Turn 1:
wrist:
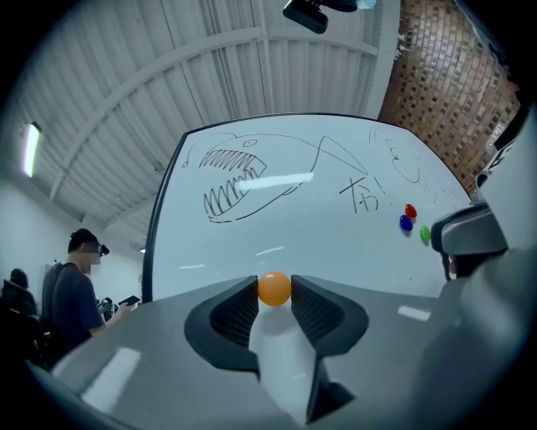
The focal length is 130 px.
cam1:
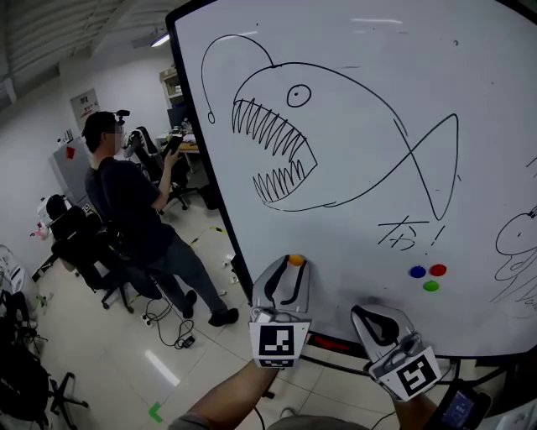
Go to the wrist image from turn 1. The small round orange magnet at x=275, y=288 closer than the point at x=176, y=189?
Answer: Yes.
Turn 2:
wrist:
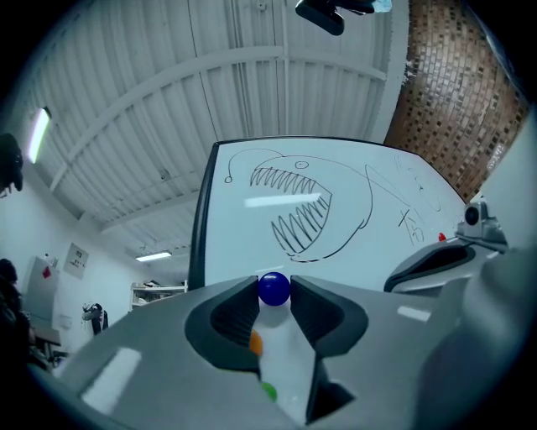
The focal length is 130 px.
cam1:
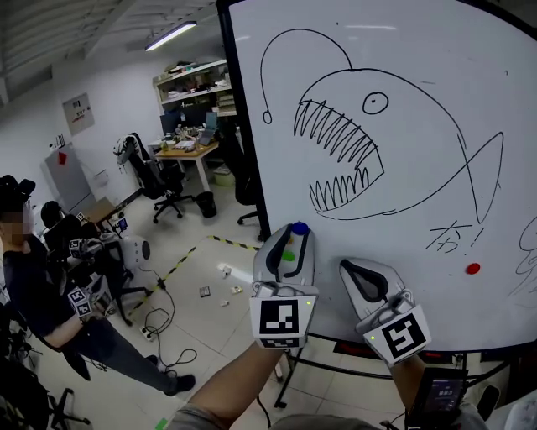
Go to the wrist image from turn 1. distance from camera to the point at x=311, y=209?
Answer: Approximately 0.171 metres.
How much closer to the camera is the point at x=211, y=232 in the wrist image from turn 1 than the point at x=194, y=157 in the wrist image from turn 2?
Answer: 1.231 metres.
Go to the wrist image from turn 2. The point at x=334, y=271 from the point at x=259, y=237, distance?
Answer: Approximately 0.094 metres.
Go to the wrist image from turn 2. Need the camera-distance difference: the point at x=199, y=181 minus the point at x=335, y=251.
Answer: Approximately 1.518 metres.
